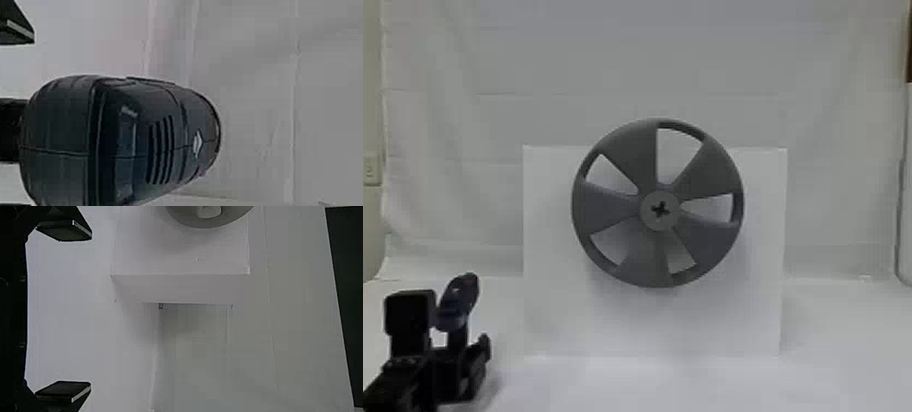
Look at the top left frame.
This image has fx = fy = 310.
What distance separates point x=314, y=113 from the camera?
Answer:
840 mm
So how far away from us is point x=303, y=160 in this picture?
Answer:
817 mm
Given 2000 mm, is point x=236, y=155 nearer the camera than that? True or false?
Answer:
True
